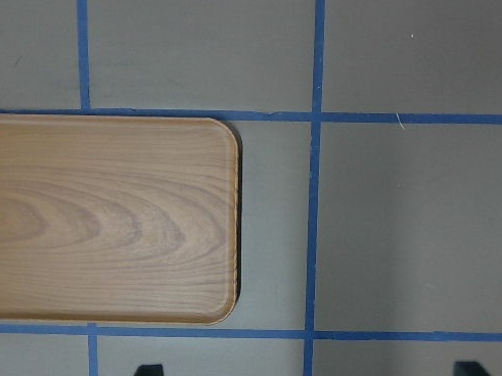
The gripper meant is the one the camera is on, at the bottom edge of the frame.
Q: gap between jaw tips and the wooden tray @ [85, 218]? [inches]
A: 16
